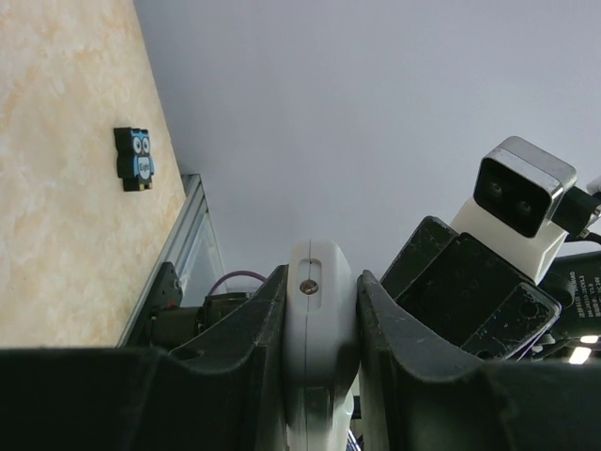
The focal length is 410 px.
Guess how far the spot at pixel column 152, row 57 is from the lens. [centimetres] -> Estimated at 59.6 centimetres.
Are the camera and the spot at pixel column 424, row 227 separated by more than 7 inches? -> Yes.
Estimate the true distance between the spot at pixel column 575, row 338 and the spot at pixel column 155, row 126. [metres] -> I'd say 0.522 metres.
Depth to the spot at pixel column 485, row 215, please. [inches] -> Close to 8.9 inches.
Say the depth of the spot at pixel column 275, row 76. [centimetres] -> The spot at pixel column 275, row 76 sits about 60.9 centimetres away.
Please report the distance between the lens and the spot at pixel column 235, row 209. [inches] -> Approximately 29.9 inches.
